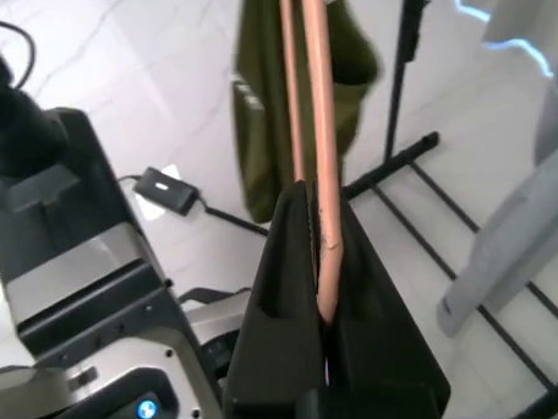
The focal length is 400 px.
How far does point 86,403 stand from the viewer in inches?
14.38

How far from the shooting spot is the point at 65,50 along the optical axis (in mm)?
1767

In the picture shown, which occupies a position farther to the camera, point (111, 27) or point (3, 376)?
point (111, 27)

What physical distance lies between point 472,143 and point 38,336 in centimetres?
127.7

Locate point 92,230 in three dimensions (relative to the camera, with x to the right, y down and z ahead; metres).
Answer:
(-0.209, 0.024, 0.439)

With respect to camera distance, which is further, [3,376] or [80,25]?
[80,25]

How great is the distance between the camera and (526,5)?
4.167 ft

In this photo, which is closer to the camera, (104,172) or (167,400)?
(167,400)

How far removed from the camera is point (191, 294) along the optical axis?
3.118ft

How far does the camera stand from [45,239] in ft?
1.435

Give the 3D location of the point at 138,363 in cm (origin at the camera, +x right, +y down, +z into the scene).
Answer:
(-13.4, 14.7, 37.7)

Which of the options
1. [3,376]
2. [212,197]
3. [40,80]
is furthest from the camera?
[40,80]

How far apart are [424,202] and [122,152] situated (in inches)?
42.37

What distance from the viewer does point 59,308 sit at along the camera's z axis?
1.317ft

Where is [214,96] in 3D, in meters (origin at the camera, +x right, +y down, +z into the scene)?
(-0.249, -0.439, 1.527)

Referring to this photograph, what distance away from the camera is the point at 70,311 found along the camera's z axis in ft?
1.324

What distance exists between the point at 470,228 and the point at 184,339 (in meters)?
0.987

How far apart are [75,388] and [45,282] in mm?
114

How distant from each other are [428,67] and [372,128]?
33.2 cm

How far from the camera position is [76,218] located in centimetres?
44.8

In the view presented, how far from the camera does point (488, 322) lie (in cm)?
103.1

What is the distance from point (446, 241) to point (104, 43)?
1636 mm

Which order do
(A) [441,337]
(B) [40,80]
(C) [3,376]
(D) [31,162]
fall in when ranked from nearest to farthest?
1. (C) [3,376]
2. (D) [31,162]
3. (A) [441,337]
4. (B) [40,80]
